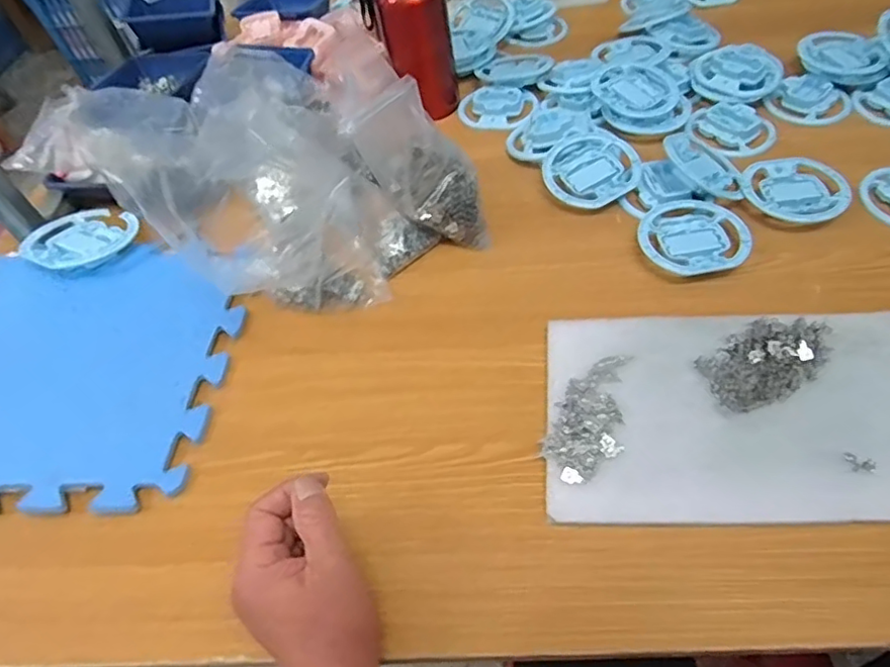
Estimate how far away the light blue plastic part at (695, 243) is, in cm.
60.5
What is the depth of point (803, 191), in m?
0.62
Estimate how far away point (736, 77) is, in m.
0.74
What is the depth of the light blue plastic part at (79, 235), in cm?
62.1
